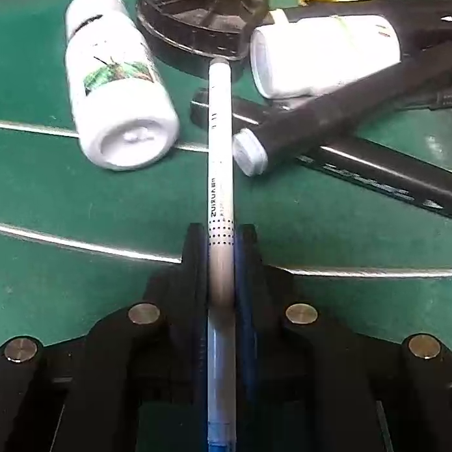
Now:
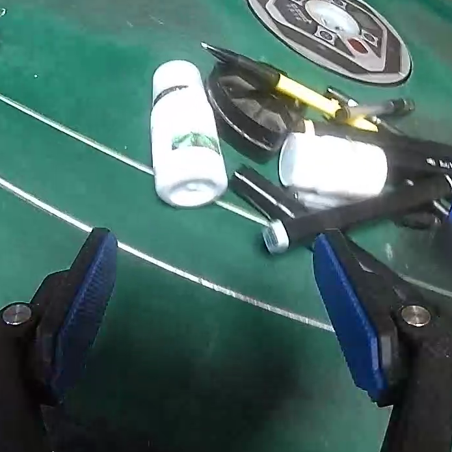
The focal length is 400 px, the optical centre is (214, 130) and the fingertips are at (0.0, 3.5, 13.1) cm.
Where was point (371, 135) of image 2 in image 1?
[363, 5]
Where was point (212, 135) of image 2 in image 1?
[139, 60]
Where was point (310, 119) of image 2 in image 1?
[278, 7]
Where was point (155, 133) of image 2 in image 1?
[72, 86]
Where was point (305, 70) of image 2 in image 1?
out of view
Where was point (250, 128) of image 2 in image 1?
[199, 39]
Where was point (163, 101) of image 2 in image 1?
[74, 42]
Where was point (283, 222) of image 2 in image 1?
[254, 129]
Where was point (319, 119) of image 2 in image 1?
[289, 4]
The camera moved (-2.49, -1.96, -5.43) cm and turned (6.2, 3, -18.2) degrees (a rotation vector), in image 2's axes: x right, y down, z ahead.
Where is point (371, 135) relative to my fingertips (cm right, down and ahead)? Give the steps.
Same point in image 1: (363, 5)
Lens distortion: too large to triangulate
Estimated depth ≈ 24.0 cm
Right of the camera ≈ 9.9 cm
Down from the camera ≈ 0.3 cm
Offset = (right, down, depth) − fingertips = (9.9, 0.3, 24.0) − (0.0, 3.5, 13.1) = (9.9, -3.2, 10.9) cm
Between the fingers? no
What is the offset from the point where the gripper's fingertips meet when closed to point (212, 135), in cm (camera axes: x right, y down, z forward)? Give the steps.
Same point in image 1: (139, 60)
Lens distortion: small
With the camera's turn undone = (139, 60) rotated by (-6.2, -3, 18.2) degrees = (138, 80)
Parallax in x = 138 − 212 = -74 px
Pixels from centre = 138 − 214 = -76 px
Depth = (focal length × move right − pixels from centre × move ahead) ÷ parallax = (400 × (-2.49) − (-76) × (-5.43)) ÷ (-74) = (-996 − 412.68) ÷ (-74) = -1408.68 ÷ (-74) = 19.0 cm
Right of the camera = (x − centre x) × depth ÷ focal length = (212 − 214) × 19.0 ÷ 400 = -0.1 cm
Down from the camera = (y − centre y) × depth ÷ focal length = (135 − 130) × 19.0 ÷ 400 = 0.2 cm
Offset = (right, down, depth) − fingertips = (-0.1, 0.2, 19.0) − (0.0, 3.5, 13.1) = (-0.1, -3.3, 5.9) cm
Between the fingers? no
